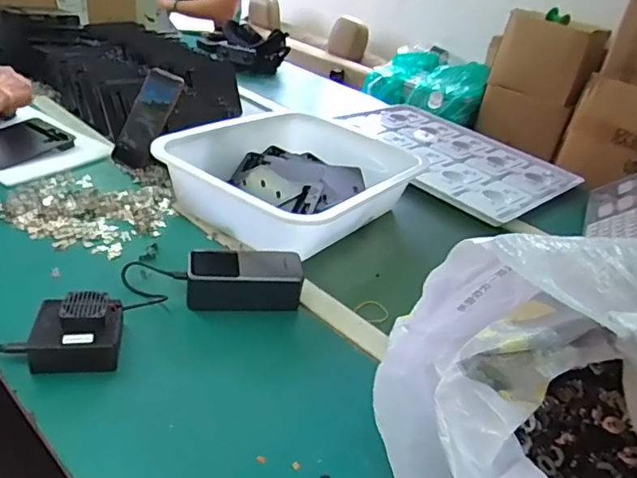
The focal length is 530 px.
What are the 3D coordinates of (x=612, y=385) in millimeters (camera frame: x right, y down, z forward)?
(282, 140, 513)

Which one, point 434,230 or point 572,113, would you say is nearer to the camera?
point 434,230

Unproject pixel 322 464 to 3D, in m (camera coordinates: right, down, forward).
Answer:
(0.004, 0.193, 0.458)

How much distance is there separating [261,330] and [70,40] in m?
0.960

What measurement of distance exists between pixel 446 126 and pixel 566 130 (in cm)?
117.1

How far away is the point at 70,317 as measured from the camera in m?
0.502

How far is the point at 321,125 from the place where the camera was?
982mm

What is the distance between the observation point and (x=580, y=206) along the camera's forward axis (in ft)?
3.440

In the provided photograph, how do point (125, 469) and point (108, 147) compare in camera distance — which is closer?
point (125, 469)

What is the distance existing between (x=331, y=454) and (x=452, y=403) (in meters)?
0.133

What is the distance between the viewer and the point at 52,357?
491 mm

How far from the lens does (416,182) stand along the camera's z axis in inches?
39.03

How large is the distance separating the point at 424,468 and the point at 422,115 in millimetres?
1061

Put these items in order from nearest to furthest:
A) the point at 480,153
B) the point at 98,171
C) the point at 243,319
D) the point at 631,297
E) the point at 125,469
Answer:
1. the point at 631,297
2. the point at 125,469
3. the point at 243,319
4. the point at 98,171
5. the point at 480,153

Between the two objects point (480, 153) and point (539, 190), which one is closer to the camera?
point (539, 190)

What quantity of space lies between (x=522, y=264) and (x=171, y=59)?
3.164 ft

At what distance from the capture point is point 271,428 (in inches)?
19.15

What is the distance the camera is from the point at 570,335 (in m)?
0.362

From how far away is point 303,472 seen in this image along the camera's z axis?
45.1 cm

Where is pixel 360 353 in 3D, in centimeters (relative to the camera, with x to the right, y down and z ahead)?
(4.6, 12.6, 58.6)

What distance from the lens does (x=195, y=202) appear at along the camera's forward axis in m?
0.758

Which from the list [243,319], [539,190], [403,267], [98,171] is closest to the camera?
[243,319]

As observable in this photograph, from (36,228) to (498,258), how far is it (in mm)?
581
